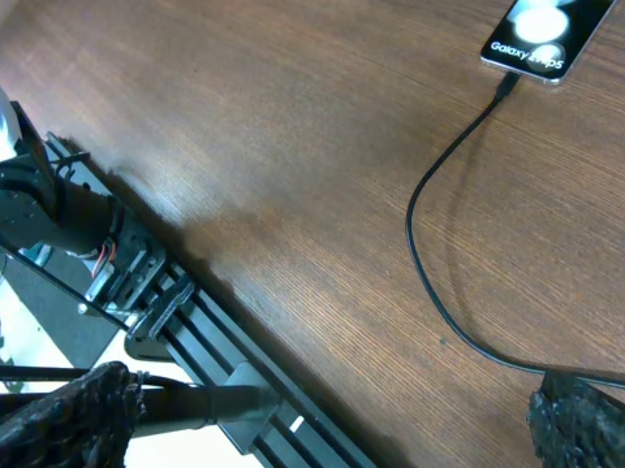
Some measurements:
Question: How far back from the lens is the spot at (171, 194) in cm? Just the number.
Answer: 45.5

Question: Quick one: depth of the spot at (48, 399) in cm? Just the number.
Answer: 7.6

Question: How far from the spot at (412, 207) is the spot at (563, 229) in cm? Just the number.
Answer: 10.9

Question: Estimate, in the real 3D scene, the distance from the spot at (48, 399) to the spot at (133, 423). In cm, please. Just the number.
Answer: 2.7

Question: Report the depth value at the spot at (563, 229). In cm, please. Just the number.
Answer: 28.1

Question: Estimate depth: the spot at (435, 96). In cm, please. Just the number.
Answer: 35.4

